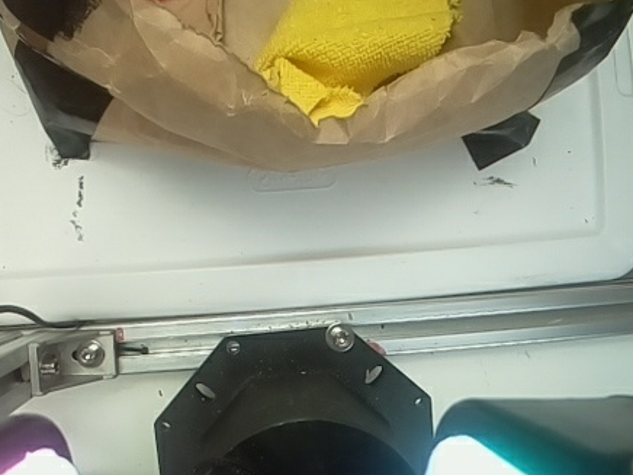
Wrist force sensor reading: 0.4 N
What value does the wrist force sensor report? The wrist force sensor reports 0.4 N.
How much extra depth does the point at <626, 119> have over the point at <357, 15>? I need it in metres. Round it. 0.04 m.
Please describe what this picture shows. The picture shows a yellow cloth in an open brown paper bag fixed with black tape above a white plastic surface, with a metal rail and a black octagonal fixture below.
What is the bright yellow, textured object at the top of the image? A yellow cloth
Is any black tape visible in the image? Yes, pieces of black tape are visible.
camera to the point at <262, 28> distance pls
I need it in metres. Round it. 0.28 m.
